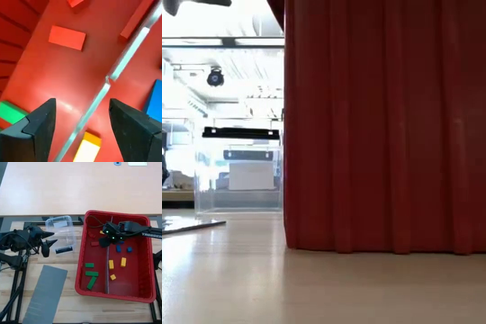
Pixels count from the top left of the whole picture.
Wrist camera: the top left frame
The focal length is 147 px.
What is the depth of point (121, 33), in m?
0.222
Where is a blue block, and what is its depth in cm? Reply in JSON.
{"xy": [159, 100], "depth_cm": 22.6}
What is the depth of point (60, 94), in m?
0.272
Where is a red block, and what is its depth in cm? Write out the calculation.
Position in the image: (67, 36)
Opposite edges: (49, 33), (84, 42)
Size in pixels = √((84 − 49)² + (42 − 33)²) = 36 px
True size ≈ 6.2 cm
Depth = focal length × true size / size in pixels = 147 × 6.2 / 36 = 25.3 cm
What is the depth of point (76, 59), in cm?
26.2
